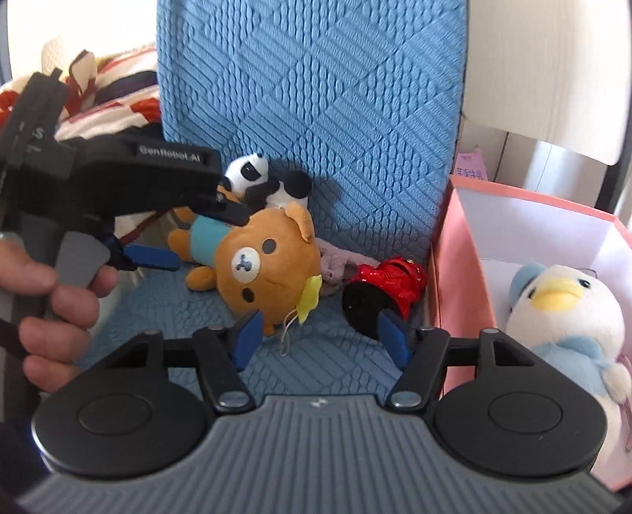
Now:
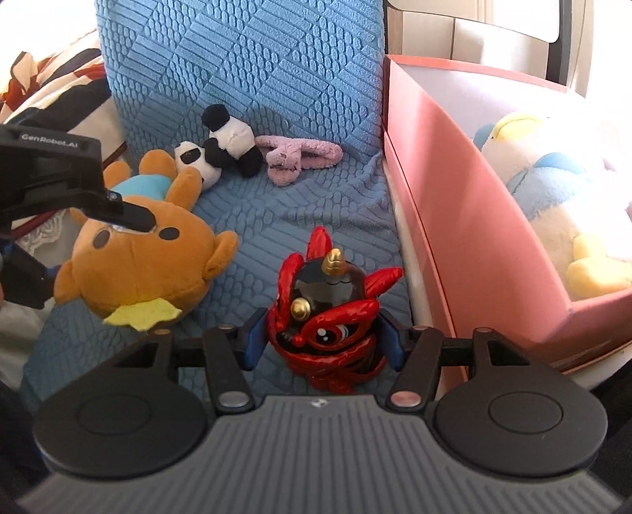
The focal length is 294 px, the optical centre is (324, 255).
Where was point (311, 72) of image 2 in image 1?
[370, 187]
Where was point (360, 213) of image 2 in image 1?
hidden
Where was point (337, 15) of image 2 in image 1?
[409, 133]
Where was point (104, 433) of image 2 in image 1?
on the gripper
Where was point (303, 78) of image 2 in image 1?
[362, 190]
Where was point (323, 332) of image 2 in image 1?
hidden
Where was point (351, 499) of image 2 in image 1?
on the gripper
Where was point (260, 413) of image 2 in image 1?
on the gripper
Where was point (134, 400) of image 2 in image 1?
on the gripper
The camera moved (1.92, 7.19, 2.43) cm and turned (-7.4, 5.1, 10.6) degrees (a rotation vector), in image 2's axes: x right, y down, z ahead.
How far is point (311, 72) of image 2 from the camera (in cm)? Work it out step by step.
In image 1: (370, 187)
Lens distortion: too large to triangulate
Depth: about 25.3 cm
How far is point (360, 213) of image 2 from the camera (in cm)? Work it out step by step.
In image 1: hidden, so can't triangulate
Depth: about 24.7 cm
